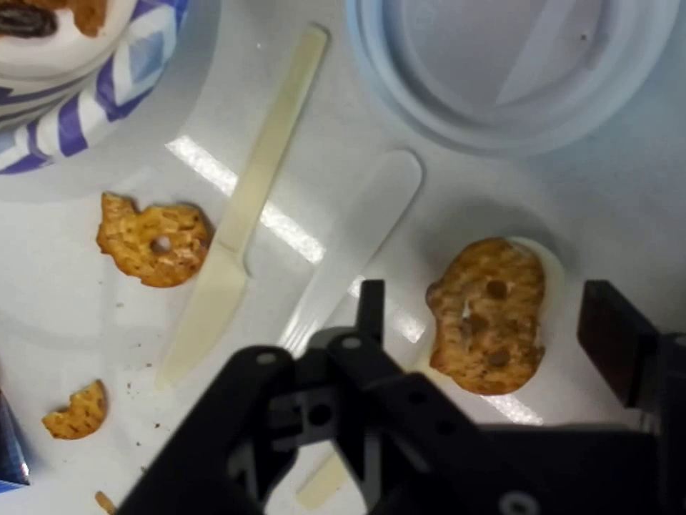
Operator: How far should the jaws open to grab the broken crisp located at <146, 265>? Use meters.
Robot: 0.041 meters.
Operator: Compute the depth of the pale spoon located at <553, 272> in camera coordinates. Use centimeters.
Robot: 17.8 centimeters.
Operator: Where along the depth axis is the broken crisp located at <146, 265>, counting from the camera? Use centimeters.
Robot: 19.1 centimeters.
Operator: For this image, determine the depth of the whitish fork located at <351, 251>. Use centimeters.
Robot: 18.9 centimeters.
